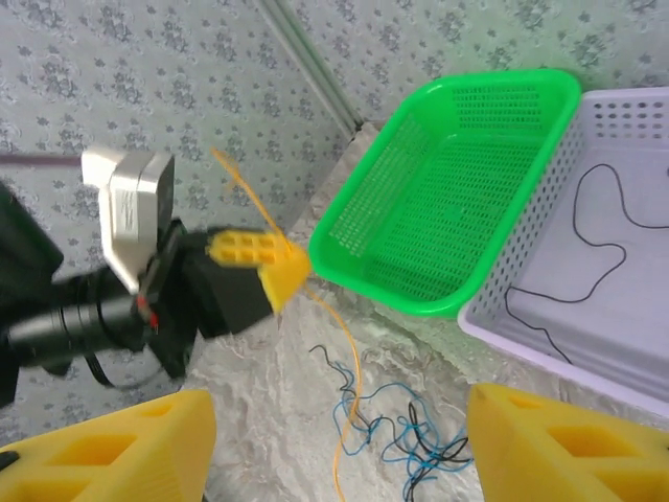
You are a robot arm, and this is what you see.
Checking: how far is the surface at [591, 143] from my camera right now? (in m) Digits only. 0.531
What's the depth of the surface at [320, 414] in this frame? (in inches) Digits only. 21.1
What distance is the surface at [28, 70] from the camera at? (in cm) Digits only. 53.3
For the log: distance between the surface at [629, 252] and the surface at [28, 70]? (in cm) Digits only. 76.9
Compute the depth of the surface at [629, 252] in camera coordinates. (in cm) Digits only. 44.1
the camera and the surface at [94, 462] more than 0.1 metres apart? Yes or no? No
